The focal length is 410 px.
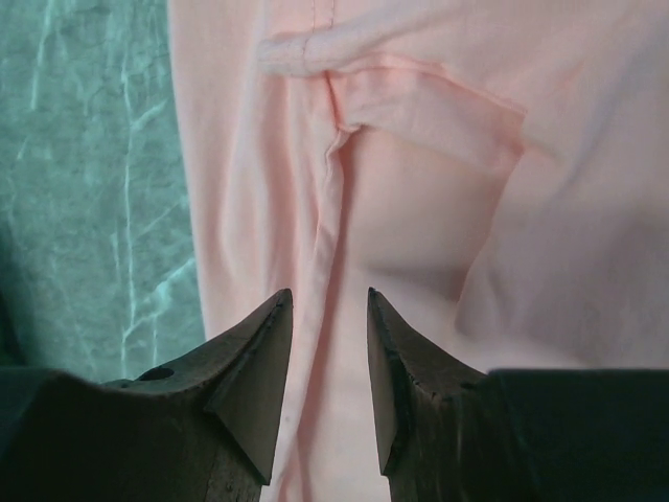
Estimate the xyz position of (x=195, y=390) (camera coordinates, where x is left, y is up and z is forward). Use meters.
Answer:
(0.022, -0.021, 0.062)

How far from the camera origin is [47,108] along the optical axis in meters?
0.23

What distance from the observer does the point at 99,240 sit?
25.1cm

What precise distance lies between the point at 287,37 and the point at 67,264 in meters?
0.24

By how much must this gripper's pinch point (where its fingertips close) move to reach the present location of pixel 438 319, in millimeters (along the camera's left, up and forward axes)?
(-43, -9, 11)

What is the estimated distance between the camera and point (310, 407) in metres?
0.21

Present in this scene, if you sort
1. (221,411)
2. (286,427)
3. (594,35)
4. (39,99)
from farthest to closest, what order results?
(39,99)
(286,427)
(594,35)
(221,411)

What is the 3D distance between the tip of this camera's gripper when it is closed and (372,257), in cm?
2.6

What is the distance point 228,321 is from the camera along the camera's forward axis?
213 mm

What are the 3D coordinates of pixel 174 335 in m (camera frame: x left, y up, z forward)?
(0.103, -0.053, 0.250)

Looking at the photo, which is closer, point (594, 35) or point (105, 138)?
point (594, 35)

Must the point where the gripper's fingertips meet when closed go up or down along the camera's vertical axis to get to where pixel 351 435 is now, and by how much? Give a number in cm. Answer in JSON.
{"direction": "down", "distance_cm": 7.7}

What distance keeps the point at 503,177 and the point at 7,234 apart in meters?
0.35

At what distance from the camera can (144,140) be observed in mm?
203

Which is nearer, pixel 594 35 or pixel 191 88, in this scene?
pixel 594 35

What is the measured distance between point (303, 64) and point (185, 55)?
0.207ft

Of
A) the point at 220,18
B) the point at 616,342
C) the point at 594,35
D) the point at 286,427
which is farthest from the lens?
the point at 286,427

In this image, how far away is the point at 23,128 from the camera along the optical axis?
0.809ft

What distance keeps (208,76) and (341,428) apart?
17.6 centimetres

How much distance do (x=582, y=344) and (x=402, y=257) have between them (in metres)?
0.07

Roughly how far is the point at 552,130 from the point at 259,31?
10.3cm

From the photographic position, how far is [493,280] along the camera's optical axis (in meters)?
0.14

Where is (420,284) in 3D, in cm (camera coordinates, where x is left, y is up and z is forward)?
(-3.0, -1.4, 15.9)

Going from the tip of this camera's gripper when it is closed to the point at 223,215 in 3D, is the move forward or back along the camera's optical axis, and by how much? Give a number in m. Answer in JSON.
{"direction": "forward", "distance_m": 0.038}

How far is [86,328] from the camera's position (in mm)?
300

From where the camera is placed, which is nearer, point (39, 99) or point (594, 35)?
point (594, 35)

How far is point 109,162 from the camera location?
222 millimetres
